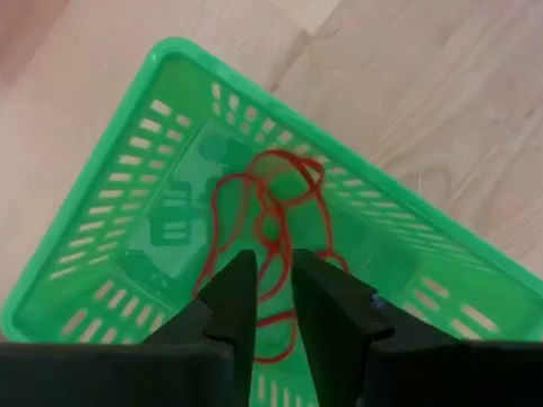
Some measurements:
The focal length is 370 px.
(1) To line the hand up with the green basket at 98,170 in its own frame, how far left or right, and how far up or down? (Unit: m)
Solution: 0.052 m to the left / 0.028 m up.
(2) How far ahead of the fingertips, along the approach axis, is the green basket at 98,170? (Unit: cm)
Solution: 1.1 cm.
